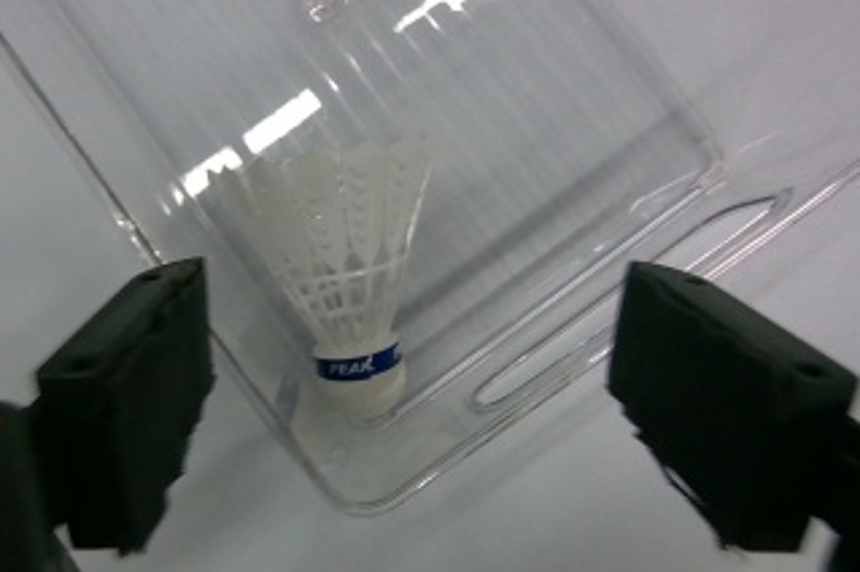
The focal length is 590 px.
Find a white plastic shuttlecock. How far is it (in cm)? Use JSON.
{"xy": [324, 203], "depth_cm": 16.1}
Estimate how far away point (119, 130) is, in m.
0.199
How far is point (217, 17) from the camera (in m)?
0.200
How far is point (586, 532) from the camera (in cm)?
18.7
